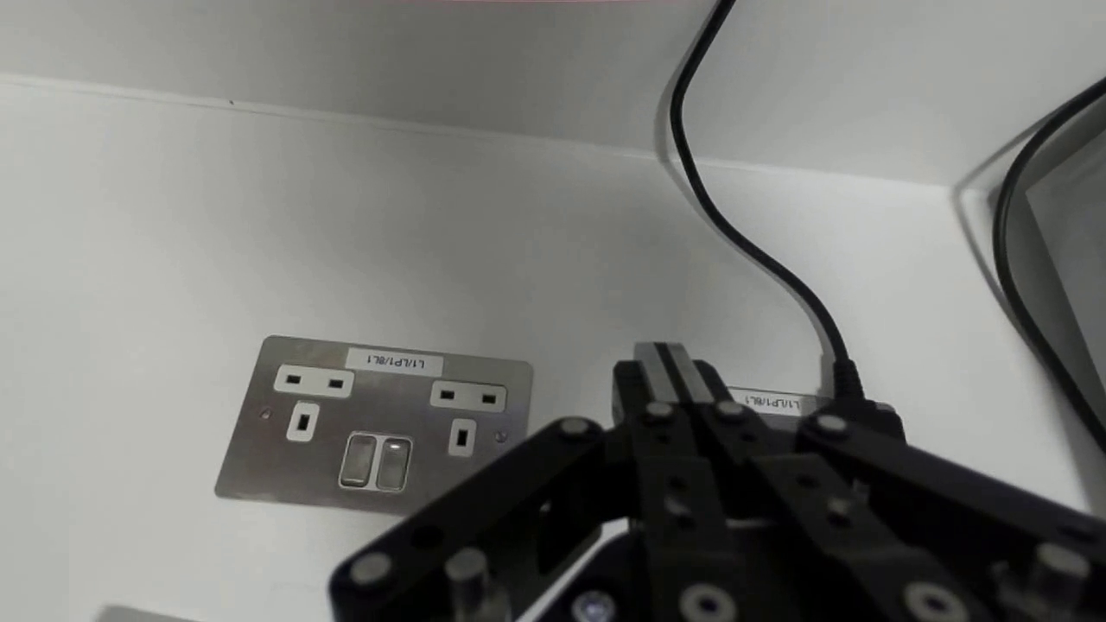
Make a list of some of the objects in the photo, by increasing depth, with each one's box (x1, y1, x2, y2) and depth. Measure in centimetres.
- grey panel: [215, 336, 532, 514]; 29.8 cm
- grey panel: [728, 386, 893, 431]; 32.4 cm
- black power cable: [670, 0, 863, 399]; 32.5 cm

